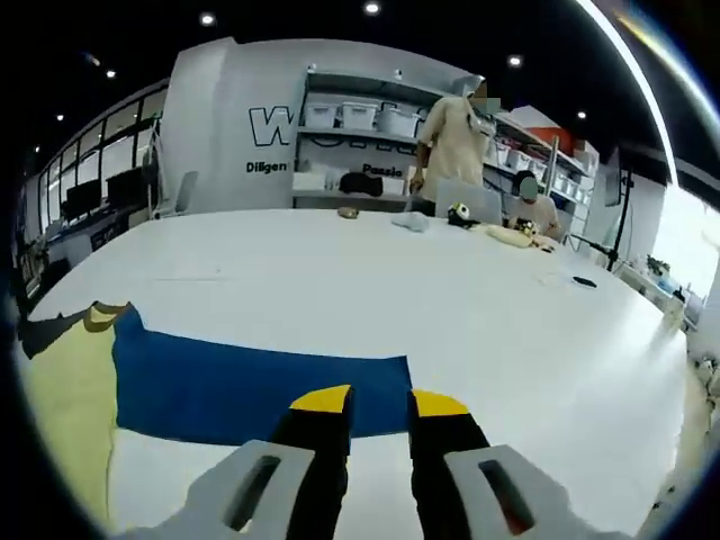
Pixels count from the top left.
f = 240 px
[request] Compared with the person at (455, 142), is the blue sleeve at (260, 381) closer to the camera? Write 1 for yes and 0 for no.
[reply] 1
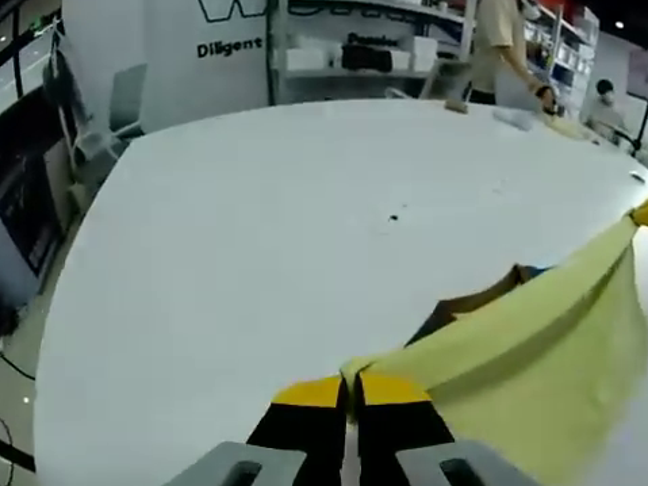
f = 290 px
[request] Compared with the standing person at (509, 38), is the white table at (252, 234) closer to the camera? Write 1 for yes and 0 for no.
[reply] 1
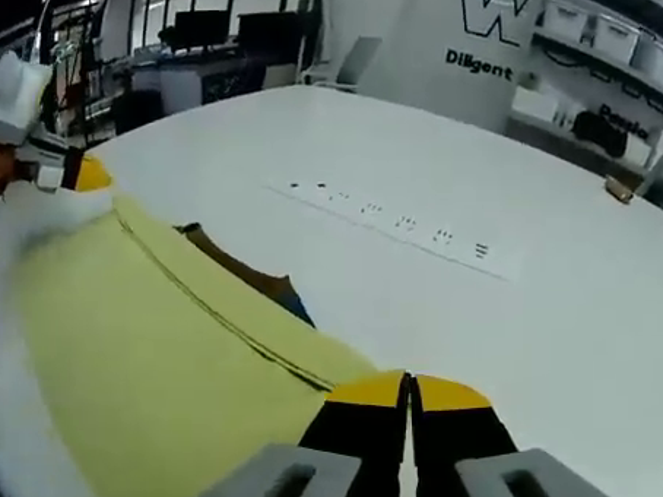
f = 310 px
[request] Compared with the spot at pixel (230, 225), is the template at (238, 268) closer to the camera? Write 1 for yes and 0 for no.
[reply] 1
